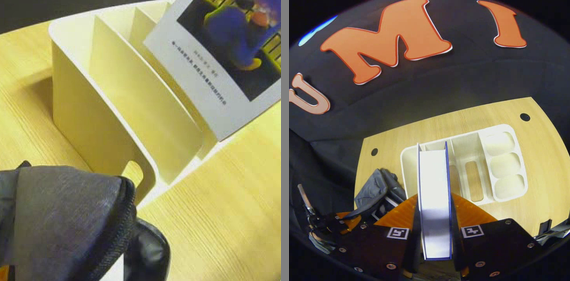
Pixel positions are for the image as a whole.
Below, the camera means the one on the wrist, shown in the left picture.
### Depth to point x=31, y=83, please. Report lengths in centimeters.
49.5

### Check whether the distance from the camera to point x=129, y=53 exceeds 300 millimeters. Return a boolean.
True

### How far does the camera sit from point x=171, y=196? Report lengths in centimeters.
42.5

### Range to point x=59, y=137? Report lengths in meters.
0.435

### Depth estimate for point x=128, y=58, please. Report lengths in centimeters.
36.6

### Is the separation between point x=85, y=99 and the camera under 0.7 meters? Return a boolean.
True

